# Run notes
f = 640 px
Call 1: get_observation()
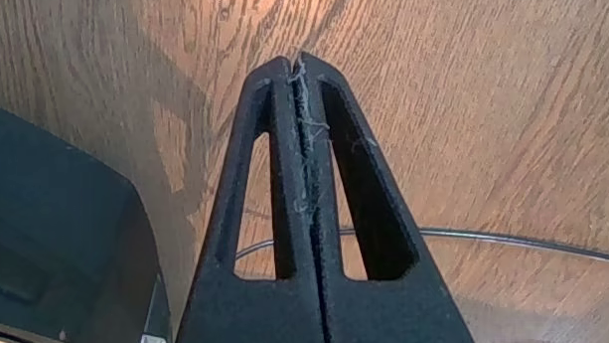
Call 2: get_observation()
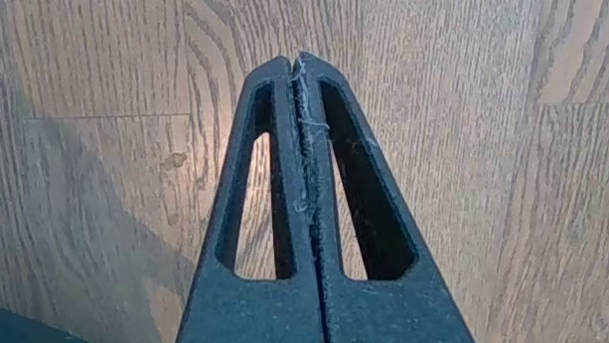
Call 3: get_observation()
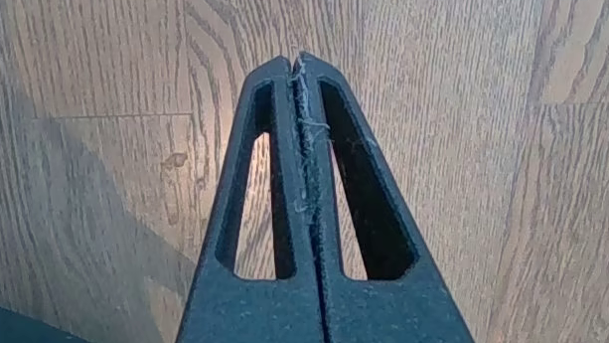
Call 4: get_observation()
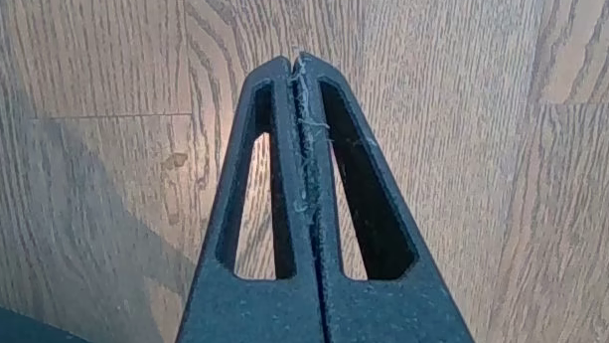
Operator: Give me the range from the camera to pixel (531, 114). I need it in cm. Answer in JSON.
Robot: {"value_cm": 48.8}
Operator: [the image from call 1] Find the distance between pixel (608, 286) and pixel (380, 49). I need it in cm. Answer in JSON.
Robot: {"value_cm": 36.7}
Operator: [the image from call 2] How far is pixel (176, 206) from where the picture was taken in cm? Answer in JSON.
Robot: {"value_cm": 51.0}
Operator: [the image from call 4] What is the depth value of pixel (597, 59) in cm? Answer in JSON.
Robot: {"value_cm": 47.1}
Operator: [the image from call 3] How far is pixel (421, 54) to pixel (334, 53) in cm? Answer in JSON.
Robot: {"value_cm": 6.2}
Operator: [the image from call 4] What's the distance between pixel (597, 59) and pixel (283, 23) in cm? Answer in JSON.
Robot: {"value_cm": 22.6}
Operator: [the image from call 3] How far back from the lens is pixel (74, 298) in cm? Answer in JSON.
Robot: {"value_cm": 55.0}
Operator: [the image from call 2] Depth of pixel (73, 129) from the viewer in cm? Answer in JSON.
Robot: {"value_cm": 47.1}
